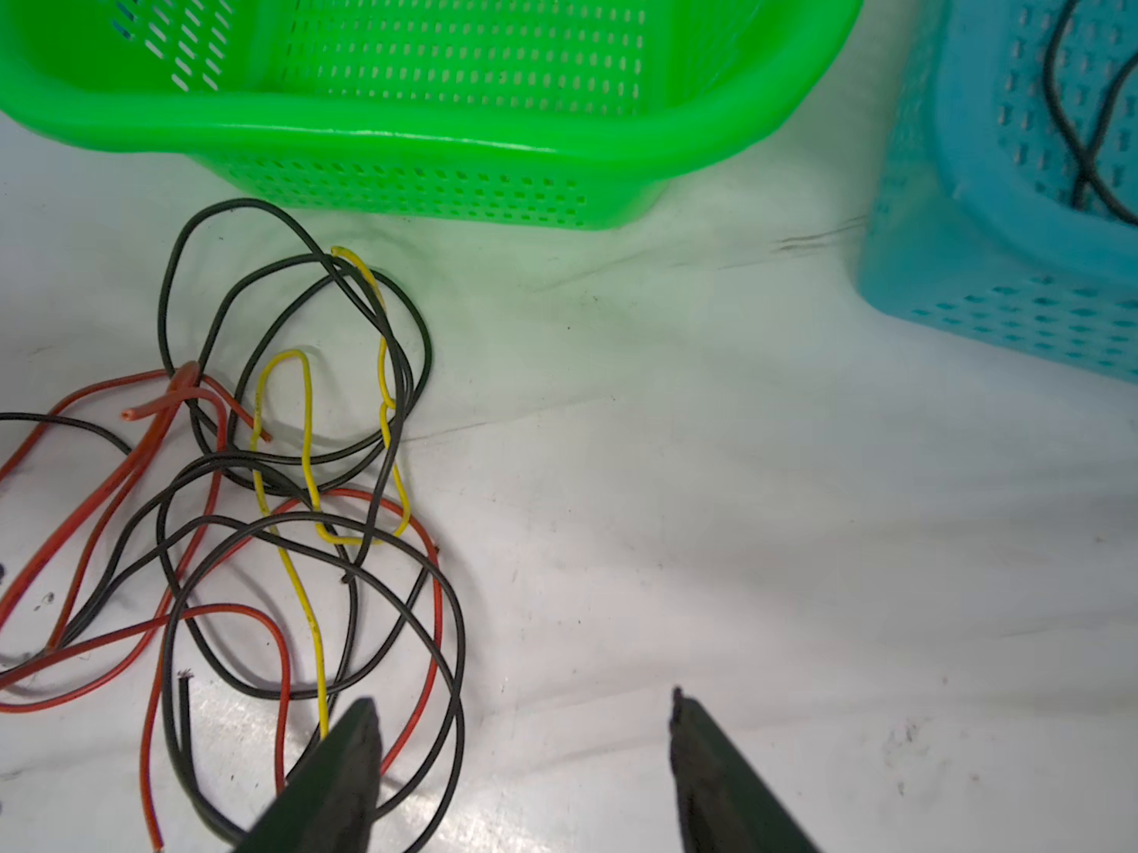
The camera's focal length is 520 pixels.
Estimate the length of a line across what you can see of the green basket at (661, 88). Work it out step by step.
Real size ~ 20.9 cm
Opposite edges: (8, 113), (788, 113)
Apparent size = 788 - 8 = 780 px
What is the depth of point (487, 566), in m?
0.21
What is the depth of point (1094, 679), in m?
0.19
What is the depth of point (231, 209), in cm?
23.8
